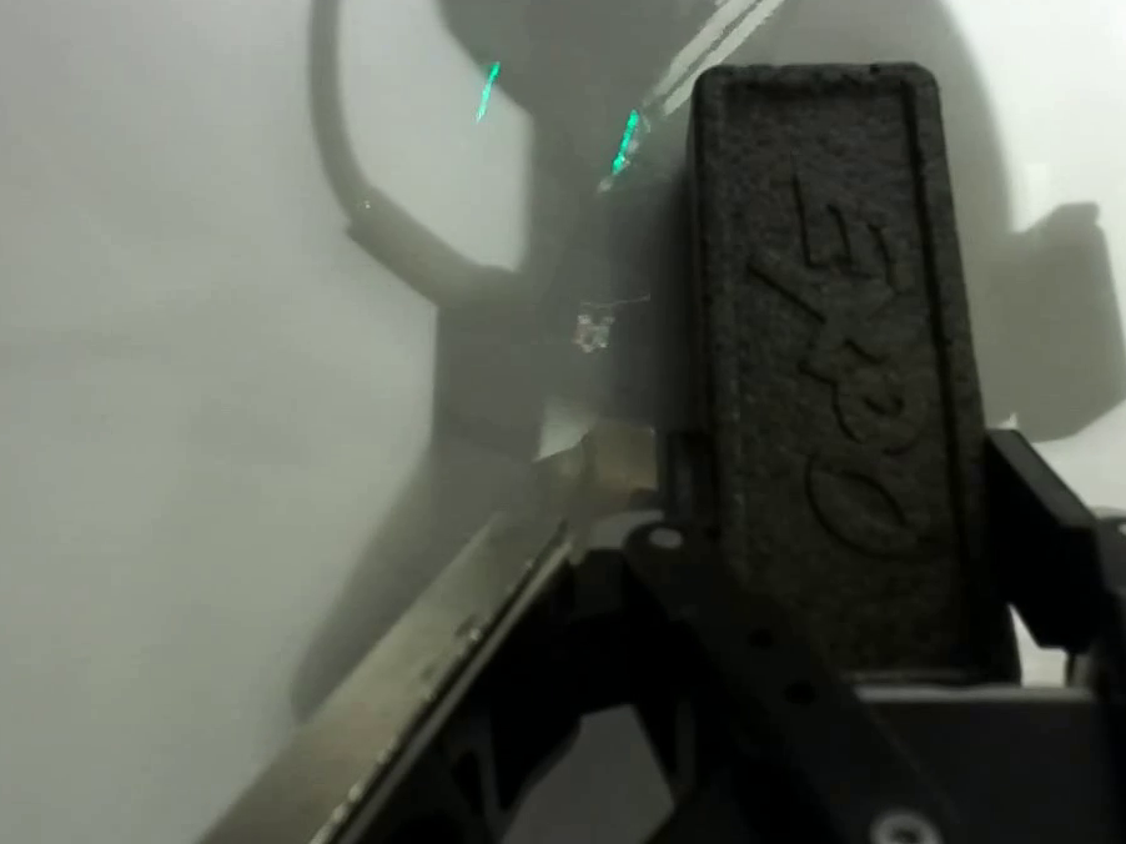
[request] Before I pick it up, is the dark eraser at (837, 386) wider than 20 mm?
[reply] Yes
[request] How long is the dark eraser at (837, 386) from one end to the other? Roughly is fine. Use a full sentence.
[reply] Measured end to end, the dark eraser at (837, 386) is approximately 107 mm.
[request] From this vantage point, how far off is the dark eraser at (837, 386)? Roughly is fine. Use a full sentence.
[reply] The dark eraser at (837, 386) is at a depth of 154 mm.
